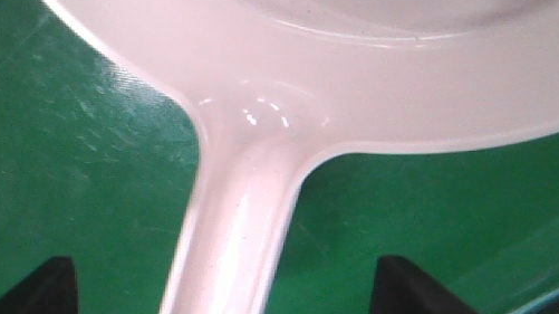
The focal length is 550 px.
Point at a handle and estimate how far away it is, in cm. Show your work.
Position in the image: (250, 174)
Edge pixels: (172, 267), (268, 291)
Span in the image = sqrt((268 - 172)^2 + (291 - 267)^2) = 99 px
Real span: about 2.9 cm
Depth = focal length * real span / span in the image = 550 * 2.9 / 99 = 16.1 cm
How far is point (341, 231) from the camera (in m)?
0.236
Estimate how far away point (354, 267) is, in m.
0.243
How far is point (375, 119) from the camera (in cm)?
15.1
